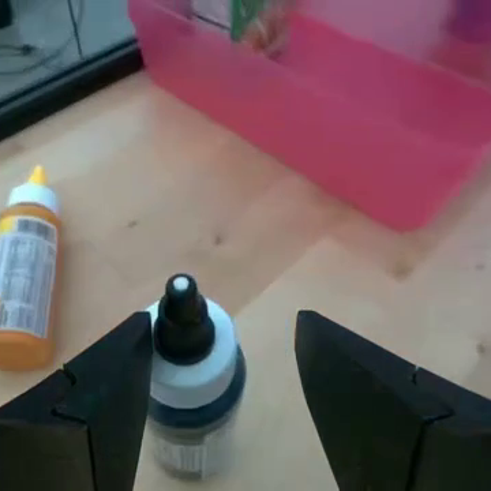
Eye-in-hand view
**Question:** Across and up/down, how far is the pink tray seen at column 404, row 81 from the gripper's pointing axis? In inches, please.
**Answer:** 6.3 in to the right, 2.5 in up

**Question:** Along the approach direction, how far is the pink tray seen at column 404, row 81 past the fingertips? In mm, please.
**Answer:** 263 mm

